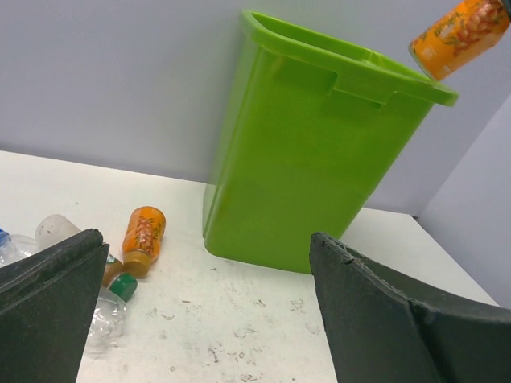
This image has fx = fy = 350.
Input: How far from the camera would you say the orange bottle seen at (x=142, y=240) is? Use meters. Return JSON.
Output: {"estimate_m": 0.534}
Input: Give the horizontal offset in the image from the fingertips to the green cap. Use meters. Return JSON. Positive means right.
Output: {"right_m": -0.124}
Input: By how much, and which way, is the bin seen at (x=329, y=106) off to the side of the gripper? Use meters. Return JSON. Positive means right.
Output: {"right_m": 0.151}
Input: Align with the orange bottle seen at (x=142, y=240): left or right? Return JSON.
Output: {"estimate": "left"}
